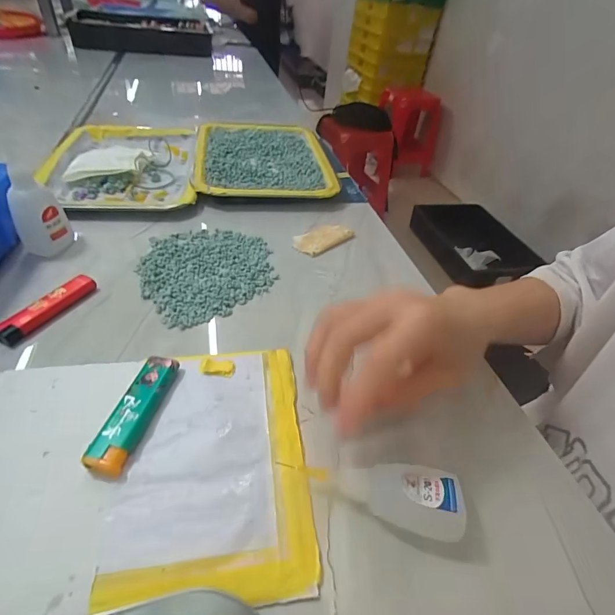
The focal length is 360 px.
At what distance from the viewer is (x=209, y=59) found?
1245 mm

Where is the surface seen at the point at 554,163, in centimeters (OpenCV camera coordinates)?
(102.7, -59.8, 149.9)

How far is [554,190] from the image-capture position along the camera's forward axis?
1.657 meters

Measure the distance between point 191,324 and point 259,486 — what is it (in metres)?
0.143

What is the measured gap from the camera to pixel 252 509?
0.198 m

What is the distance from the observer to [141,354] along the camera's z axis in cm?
27.0

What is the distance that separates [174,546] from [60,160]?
49.1 cm

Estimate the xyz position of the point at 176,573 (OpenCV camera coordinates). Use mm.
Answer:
(-64, 129, 175)

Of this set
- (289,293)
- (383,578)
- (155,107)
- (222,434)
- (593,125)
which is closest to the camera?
(383,578)

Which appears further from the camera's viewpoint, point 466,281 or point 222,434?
point 466,281

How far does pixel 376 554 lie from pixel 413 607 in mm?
26

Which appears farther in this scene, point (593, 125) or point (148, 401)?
point (593, 125)

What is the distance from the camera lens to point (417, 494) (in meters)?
0.194

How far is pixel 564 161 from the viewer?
1441 millimetres

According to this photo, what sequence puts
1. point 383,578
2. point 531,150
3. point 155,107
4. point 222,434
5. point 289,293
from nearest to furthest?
point 383,578 → point 222,434 → point 289,293 → point 155,107 → point 531,150

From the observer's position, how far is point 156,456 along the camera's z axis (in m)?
0.214

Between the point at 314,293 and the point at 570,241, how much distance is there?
1860 mm

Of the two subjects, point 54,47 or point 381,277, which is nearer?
point 381,277

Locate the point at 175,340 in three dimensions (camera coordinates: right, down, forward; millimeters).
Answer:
(-105, 27, 288)

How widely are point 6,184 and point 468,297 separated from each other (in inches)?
15.36

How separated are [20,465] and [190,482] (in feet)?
0.320

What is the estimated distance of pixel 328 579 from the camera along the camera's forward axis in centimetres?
18.1

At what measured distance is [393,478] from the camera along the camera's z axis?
206 mm
